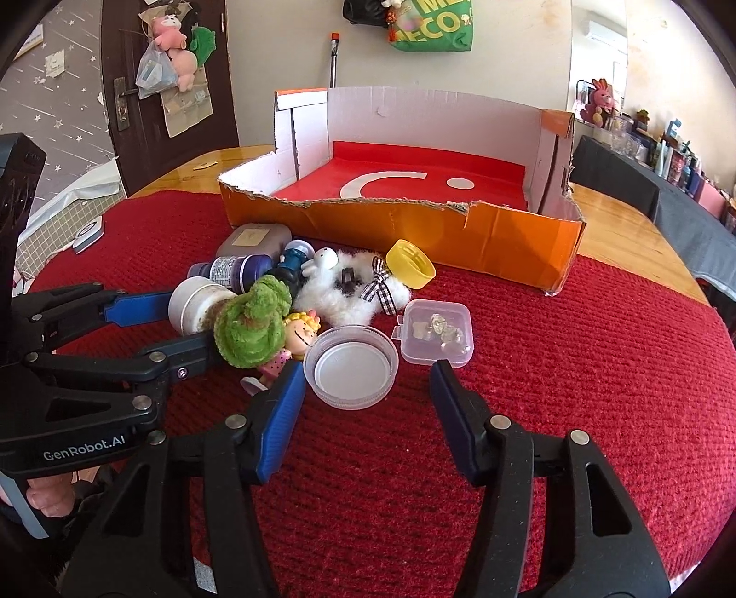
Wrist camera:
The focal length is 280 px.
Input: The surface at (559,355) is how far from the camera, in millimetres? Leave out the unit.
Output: 127
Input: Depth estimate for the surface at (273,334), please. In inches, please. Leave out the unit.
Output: 4.3
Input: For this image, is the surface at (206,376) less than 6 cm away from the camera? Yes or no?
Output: no
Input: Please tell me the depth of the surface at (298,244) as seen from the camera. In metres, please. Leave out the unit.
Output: 0.179
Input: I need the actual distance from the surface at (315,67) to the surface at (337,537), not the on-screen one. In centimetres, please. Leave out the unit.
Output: 155.2
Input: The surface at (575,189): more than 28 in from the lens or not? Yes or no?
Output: no
